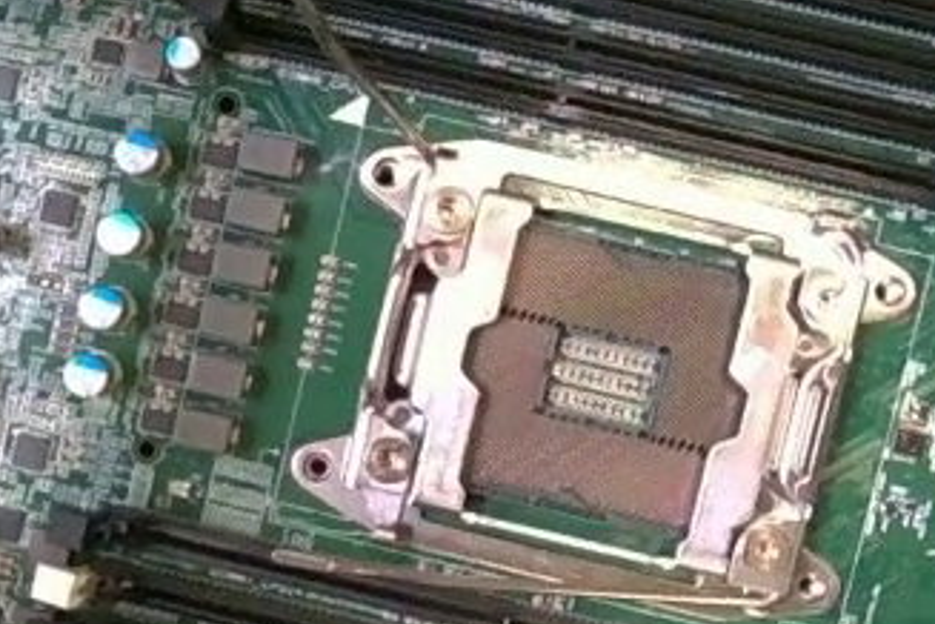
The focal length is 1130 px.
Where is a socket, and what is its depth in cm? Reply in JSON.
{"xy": [601, 379], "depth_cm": 20.9}
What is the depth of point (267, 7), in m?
0.208
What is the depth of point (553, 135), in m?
0.209
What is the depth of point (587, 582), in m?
0.208
